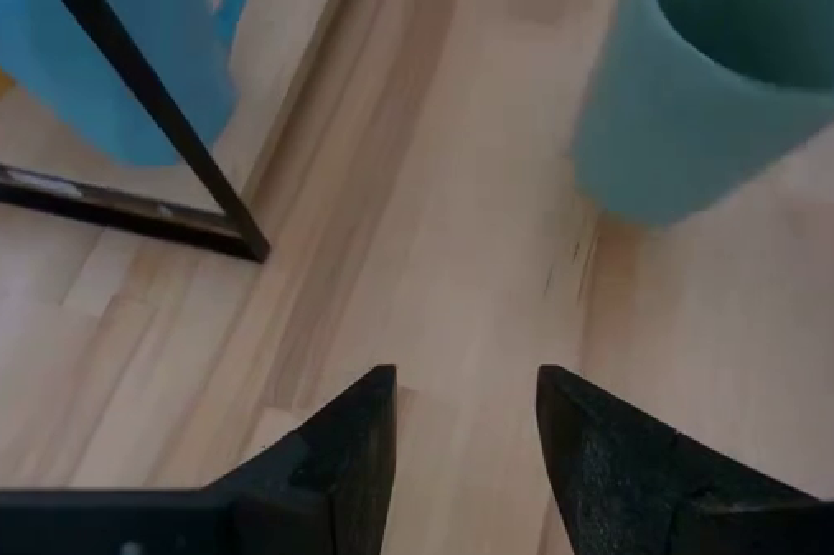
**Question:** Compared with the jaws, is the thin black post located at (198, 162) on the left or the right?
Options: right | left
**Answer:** left

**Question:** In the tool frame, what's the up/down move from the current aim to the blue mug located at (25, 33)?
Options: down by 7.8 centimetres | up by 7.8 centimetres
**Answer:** up by 7.8 centimetres

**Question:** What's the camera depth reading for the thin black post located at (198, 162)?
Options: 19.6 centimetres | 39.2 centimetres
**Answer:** 19.6 centimetres

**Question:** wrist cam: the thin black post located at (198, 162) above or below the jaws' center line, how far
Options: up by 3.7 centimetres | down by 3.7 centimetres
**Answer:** up by 3.7 centimetres

